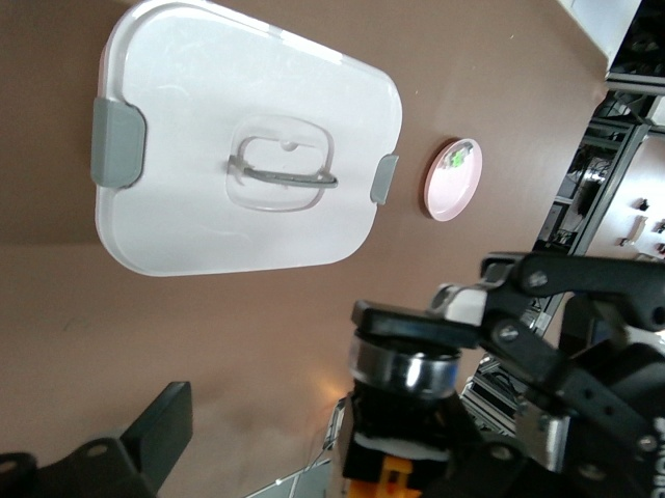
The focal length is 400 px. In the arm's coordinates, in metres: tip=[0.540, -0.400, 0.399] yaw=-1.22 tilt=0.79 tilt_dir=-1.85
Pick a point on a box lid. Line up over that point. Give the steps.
Box lid: at (250, 156)
Going straight down, the gripper lands at: (310, 405)
Gap right in the image ~ 0.117 m (as if seen from straight overhead; perspective puts the point's pixel left of the landing spot)
Gap up in the image ~ 0.025 m
Image right, in the arm's axes = (cos(yaw), sin(yaw)) = (cos(-1.22), sin(-1.22)) = (0.344, -0.939)
Image up, in the arm's axes = (-sin(yaw), cos(yaw)) = (0.939, 0.344)
Move = gap right * image right + gap up * image up = 0.117 * (0.344, -0.939) + 0.025 * (0.939, 0.344) = (0.064, -0.101) m
Goal = tip + move = (0.540, -0.400) + (0.064, -0.101) = (0.604, -0.501) m
Distance to move = sqrt(0.064**2 + (-0.101)**2) = 0.120 m
Lined up already (within 0.02 m)? 0.120 >= 0.02, so no
